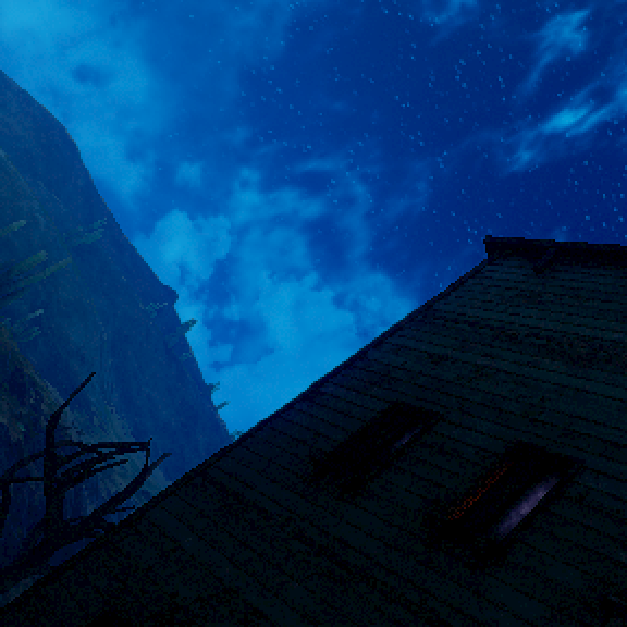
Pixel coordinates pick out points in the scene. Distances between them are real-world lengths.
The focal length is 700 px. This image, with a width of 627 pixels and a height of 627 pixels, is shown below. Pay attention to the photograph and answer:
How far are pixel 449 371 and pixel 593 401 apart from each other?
83.7 inches

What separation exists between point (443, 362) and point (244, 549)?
3.54m

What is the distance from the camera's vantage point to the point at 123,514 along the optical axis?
1884 inches

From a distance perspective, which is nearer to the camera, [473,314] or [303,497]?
[303,497]

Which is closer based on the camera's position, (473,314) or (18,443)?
(473,314)

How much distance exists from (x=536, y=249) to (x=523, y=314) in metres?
1.92

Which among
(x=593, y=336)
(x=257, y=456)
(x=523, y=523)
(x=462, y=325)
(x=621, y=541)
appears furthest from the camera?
(x=462, y=325)

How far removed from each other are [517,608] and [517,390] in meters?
3.15

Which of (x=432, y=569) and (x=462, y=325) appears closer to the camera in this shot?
(x=432, y=569)

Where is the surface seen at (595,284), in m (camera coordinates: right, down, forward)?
(3.97, -0.45, 9.40)

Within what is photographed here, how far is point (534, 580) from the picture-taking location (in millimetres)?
5312

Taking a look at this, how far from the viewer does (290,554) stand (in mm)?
6887

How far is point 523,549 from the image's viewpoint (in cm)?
566

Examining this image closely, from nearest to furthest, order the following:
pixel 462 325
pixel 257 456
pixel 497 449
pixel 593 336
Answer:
1. pixel 497 449
2. pixel 593 336
3. pixel 257 456
4. pixel 462 325

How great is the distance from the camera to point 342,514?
279 inches

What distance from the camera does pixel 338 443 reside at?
8345mm

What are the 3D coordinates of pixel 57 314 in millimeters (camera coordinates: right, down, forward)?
(-20201, 466, 62569)

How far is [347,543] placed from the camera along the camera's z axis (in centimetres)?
666

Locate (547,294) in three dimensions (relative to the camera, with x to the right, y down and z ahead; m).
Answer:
(3.35, -0.29, 9.65)

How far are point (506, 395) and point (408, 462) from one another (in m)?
1.44

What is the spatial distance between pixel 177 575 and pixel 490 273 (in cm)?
657

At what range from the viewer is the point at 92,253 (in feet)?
285

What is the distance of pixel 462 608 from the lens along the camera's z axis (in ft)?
17.6
